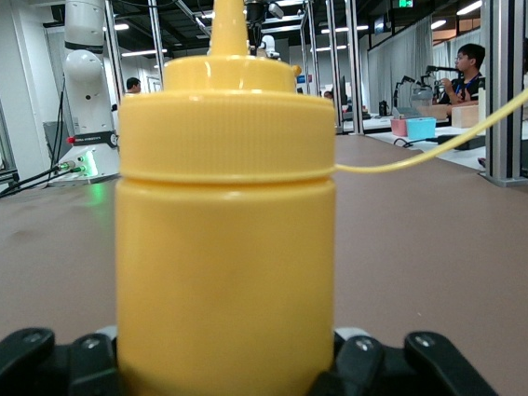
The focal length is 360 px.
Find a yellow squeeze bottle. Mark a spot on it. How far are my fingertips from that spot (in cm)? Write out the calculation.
Where the fingertips would meet: pixel (242, 305), depth ≈ 16.4 cm
Yellow squeeze bottle: pixel (224, 188), depth ≈ 8.1 cm
Ahead = object depth - fingertip depth = 8.1 - 16.4 = -8.3 cm
Right of the fingertips ≈ 0.2 cm
Down from the fingertips ≈ -5.6 cm
Distance = √(ahead² + right² + down²) = √((-8.3)² + 0.2² + (-5.6)²) = 10.0 cm
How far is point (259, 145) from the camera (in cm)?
8.2
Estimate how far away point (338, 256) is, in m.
0.38
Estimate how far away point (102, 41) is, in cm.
112.0
